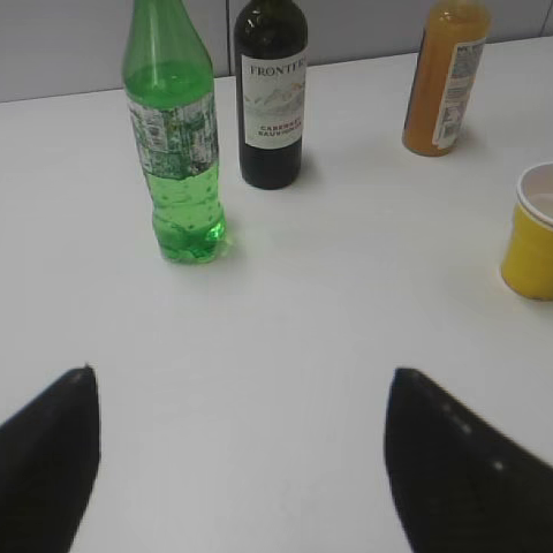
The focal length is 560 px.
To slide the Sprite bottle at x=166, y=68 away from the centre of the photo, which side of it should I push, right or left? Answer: right
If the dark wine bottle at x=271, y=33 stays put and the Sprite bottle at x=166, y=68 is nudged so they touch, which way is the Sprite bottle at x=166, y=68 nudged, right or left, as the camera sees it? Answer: right
